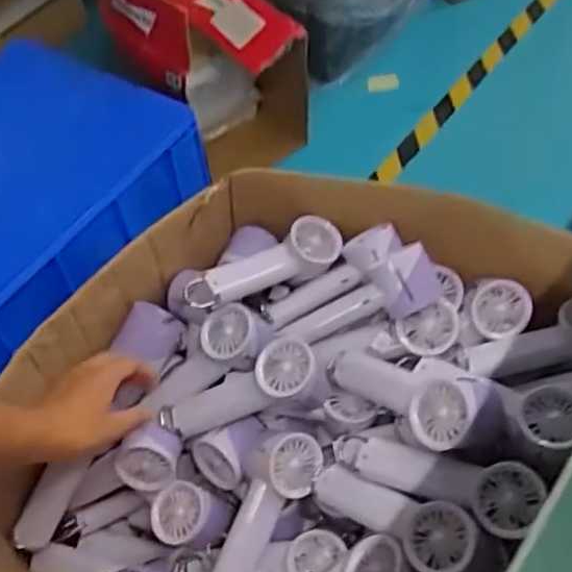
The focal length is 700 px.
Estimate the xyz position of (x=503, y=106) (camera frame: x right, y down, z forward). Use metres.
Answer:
(0.547, -0.449, 1.769)

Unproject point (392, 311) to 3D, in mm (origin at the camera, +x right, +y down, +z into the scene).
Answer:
(108, 26, 706)

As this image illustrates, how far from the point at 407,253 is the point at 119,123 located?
0.571m

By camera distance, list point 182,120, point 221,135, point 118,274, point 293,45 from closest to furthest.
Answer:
1. point 118,274
2. point 182,120
3. point 293,45
4. point 221,135

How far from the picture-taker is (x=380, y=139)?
1629 mm

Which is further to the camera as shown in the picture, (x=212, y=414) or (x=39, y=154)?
(x=39, y=154)

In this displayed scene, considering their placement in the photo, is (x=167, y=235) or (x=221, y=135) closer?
(x=167, y=235)

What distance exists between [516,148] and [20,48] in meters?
1.202

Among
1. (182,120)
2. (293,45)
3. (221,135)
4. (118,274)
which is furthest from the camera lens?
(221,135)

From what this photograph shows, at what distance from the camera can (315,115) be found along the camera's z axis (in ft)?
5.160

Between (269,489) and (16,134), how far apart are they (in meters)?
0.709

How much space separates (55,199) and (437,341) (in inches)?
23.54

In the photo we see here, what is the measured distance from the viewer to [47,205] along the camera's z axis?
3.274 ft

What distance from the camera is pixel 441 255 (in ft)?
2.537

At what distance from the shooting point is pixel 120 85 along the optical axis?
3.687 ft

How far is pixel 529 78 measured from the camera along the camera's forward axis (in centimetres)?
170.9

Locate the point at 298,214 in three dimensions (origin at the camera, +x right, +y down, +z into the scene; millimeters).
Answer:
(14, -81, 793)

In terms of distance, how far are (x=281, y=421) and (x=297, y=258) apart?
0.184 m

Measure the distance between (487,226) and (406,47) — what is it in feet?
3.175

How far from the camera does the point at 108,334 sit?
2.454 ft

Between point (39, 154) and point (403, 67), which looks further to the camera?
point (403, 67)

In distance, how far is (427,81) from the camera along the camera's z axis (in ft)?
5.201

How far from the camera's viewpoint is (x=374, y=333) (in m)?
0.722
